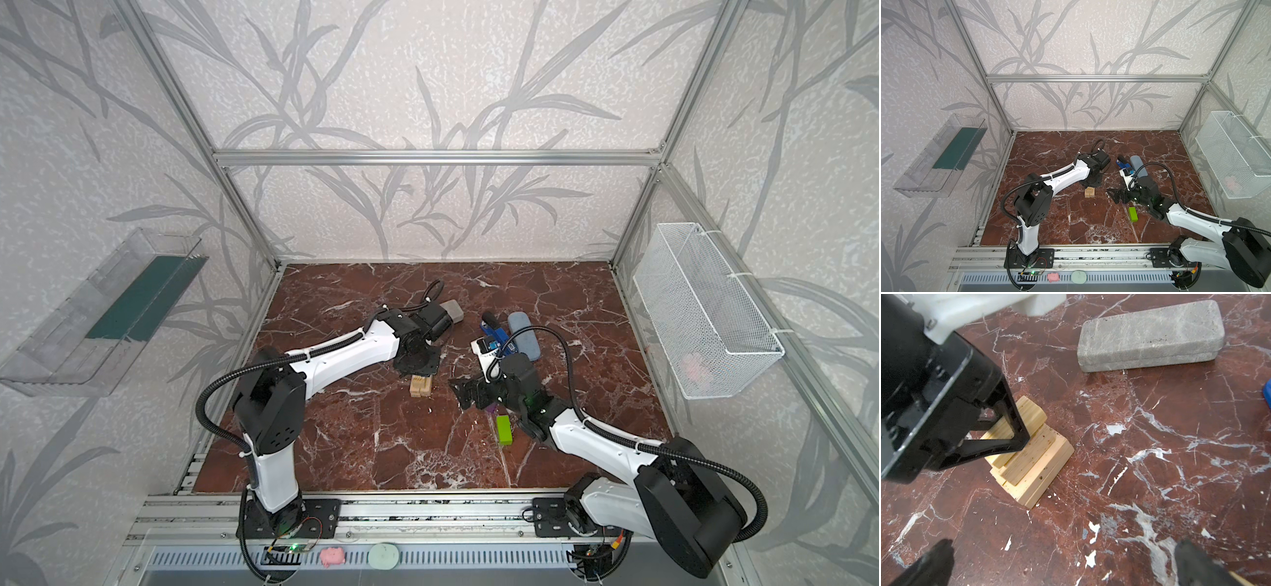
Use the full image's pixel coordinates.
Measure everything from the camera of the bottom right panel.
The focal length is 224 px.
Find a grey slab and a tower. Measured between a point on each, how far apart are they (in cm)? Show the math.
Grey slab: at (1151, 334), depth: about 26.1 cm
Tower: at (1034, 463), depth: about 22.4 cm
Difference in the image plane: about 18.8 cm
Depth difference = 26.1 - 22.4 = 3.7 cm
Straight-line distance = sqrt(difference in the image plane^2 + depth difference^2) = sqrt(18.8^2 + 3.7^2) = 19.2 cm
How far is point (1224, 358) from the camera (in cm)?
25.3
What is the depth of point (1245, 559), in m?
0.162
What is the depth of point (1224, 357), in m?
0.254
